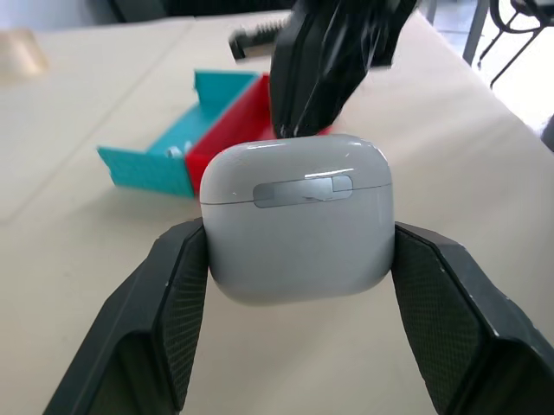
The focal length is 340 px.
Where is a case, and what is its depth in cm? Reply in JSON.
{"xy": [299, 216], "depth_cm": 8.9}
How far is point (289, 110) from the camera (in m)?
0.117
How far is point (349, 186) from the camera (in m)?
0.090
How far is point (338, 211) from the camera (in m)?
0.090
